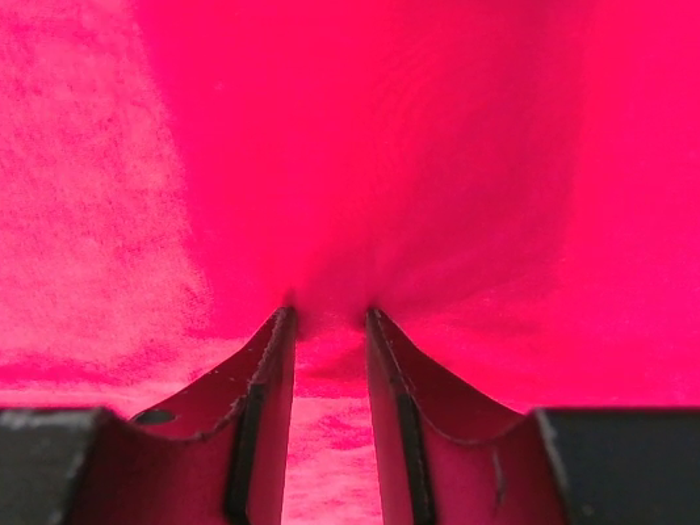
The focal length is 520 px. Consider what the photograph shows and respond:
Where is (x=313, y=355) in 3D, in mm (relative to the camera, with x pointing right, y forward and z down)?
(-11, 159, 28)

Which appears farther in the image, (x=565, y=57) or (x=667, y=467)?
(x=565, y=57)

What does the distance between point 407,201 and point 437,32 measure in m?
0.040

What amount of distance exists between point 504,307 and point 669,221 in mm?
46

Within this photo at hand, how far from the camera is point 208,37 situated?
10.7cm

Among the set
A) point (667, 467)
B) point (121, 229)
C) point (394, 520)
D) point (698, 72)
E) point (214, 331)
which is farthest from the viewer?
point (214, 331)

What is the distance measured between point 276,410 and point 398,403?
0.028 m

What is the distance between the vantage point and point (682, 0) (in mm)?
101

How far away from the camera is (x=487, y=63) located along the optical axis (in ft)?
0.360

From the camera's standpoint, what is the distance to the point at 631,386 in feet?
0.545

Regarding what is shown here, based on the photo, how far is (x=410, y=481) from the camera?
0.065 metres

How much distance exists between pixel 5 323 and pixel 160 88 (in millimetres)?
97

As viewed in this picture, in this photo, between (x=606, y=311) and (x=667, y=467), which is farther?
(x=606, y=311)

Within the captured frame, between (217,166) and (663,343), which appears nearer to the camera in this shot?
(217,166)

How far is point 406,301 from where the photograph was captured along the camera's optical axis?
146 mm

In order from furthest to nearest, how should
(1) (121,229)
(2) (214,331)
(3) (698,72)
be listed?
(2) (214,331)
(1) (121,229)
(3) (698,72)

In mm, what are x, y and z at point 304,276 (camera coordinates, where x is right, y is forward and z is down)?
(-13, 142, 4)

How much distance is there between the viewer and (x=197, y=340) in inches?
6.16

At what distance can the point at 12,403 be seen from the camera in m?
0.178

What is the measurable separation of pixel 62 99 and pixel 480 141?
0.316 ft

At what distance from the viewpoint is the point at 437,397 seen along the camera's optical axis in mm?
84

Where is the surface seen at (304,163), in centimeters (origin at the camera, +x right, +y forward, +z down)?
(-1.1, 12.4, -2.4)
